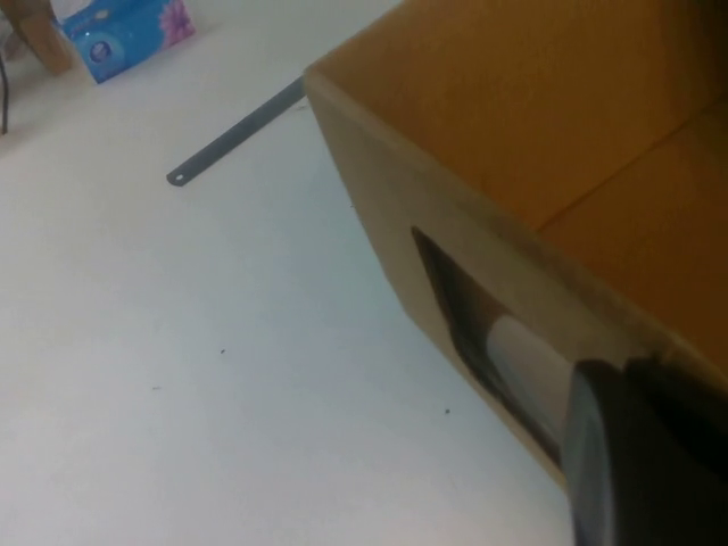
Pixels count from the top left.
Looking through the camera, the blue packet seen at 126,34 is about 79.1 cm away.
Measured from the camera, pixel 248,414 is 45.3 cm away.
Pixel 215,83 is farther from the camera than pixel 236,444 by 31.8 cm.
Along the camera's viewing axis, the grey metal strip seen at 233,133 is 68.0 cm out.
From the camera's viewpoint, the closer of pixel 212,387 and pixel 614,455 is pixel 614,455.
Seen from the camera, pixel 208,406 lies at a depth of 46.5 cm.
Pixel 35,199 lies at roughly 68.7 cm from the camera.
